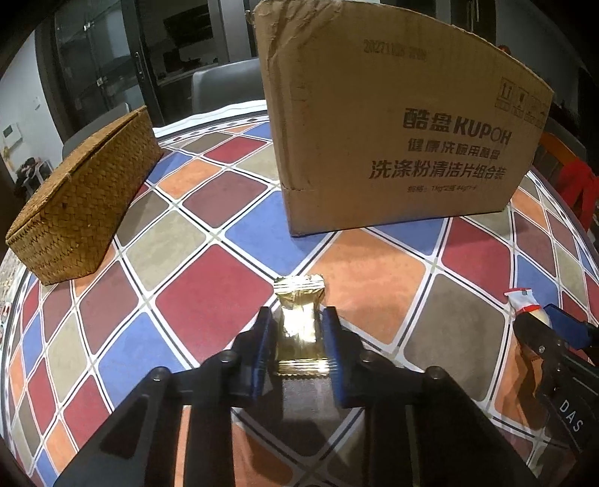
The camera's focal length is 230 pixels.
(1) Distance from the gold packet near <299, 321> to the spot at pixel <463, 217>?
Solution: Around 17.5 cm, point to point.
(2) Distance from the spot at pixel <117, 131> to the spot at pixel <241, 288>?
Solution: Around 25.8 cm, point to point.
(3) Distance from the spot at pixel <167, 284> to the spot at pixel <248, 192>?
Solution: Around 11.1 cm, point to point.
(4) Distance from the spot at pixel <295, 103> to the spot at pixel <126, 195>?
Solution: Around 24.7 cm, point to point.
(5) Tell which is farther away: the spot at pixel <463, 217> or the gold packet near <299, 321>.
Solution: I think the spot at pixel <463, 217>.
(6) Compute the depth of the spot at pixel <248, 192> in camera coordinates.
Solution: Roughly 20.9 cm from the viewpoint.
(7) Depth to the spot at pixel <241, 288>, please.
Solution: Somewhere near 14.6 cm.
